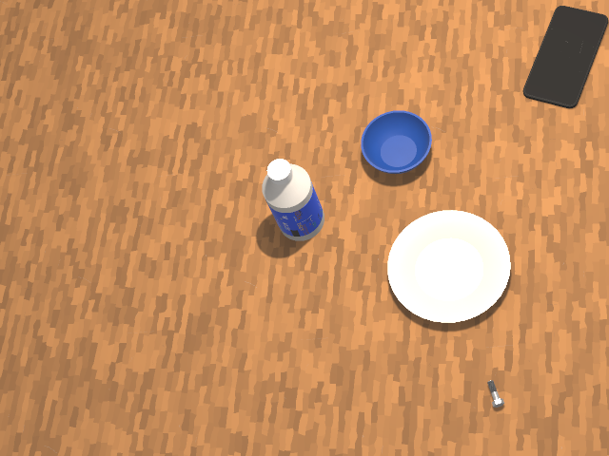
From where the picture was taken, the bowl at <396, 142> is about one hundred fifty-one centimetres away.
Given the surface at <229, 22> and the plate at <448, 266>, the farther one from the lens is the surface at <229, 22>.
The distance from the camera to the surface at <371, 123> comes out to one hundred fifty centimetres.
